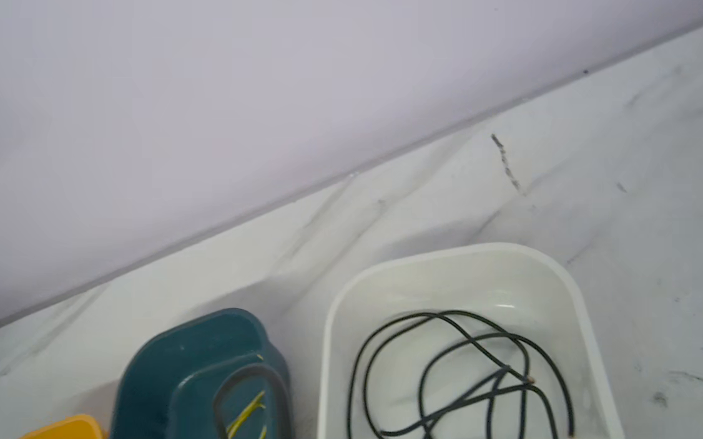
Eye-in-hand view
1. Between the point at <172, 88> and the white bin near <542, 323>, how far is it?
37.9 centimetres.
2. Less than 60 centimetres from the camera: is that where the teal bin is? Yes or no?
Yes.
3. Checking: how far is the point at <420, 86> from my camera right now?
46.0 centimetres.
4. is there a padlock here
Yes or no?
No.
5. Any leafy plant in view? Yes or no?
No.
